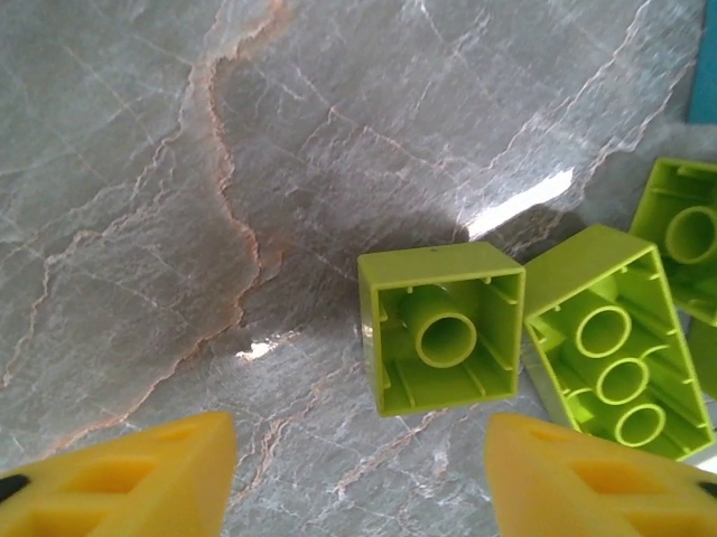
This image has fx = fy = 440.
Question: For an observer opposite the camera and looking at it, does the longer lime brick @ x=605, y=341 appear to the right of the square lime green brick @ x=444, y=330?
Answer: no

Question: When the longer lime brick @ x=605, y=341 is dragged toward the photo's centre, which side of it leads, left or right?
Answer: left

